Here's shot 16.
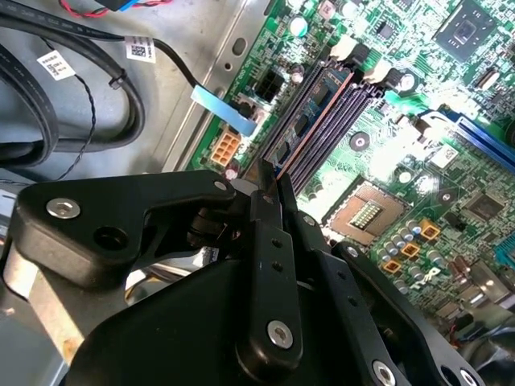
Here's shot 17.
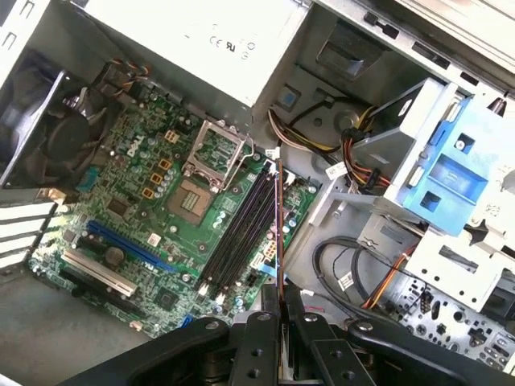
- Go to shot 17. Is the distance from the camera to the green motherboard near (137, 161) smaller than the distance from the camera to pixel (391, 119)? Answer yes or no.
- No.
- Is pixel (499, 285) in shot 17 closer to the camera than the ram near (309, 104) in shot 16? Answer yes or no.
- No.
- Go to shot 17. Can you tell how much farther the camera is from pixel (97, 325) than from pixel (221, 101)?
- 9 cm.
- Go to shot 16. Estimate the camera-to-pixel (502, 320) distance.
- 21 cm.
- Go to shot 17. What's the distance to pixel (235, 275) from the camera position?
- 35 cm.
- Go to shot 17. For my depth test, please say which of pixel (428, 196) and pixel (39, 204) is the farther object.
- Pixel (39, 204).
